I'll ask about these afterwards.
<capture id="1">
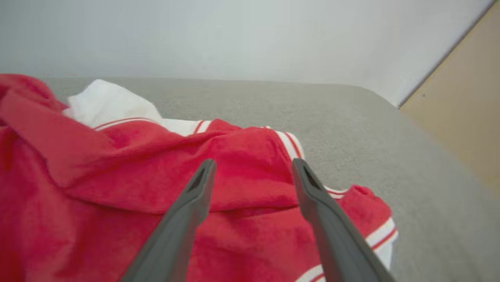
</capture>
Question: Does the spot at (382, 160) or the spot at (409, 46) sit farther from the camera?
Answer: The spot at (409, 46)

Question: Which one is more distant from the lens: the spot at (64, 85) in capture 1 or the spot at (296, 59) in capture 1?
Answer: The spot at (296, 59) in capture 1

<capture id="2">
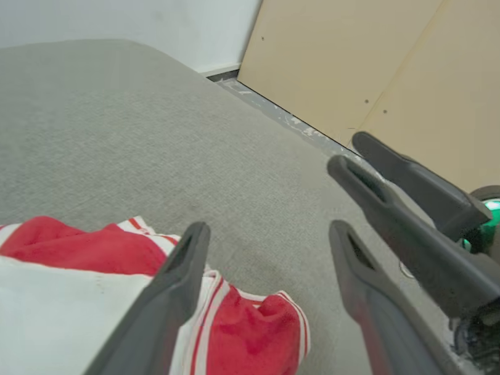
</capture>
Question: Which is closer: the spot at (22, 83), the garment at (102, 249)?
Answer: The garment at (102, 249)

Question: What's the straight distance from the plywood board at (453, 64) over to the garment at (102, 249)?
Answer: Around 120.0 centimeters

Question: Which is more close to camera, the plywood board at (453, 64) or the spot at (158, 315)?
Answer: The spot at (158, 315)

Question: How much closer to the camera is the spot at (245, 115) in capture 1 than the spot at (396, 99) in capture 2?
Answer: 83.6 centimeters

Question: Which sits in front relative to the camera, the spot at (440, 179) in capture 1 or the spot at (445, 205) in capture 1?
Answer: The spot at (445, 205) in capture 1

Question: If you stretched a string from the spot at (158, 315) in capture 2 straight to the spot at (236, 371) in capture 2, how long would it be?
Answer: Around 11.5 centimeters

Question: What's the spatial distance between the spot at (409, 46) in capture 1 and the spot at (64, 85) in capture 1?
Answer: Around 110.6 centimeters

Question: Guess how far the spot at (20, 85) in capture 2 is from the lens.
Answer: Around 29.1 centimeters

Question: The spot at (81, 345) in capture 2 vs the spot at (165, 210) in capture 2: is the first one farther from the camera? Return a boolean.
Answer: False

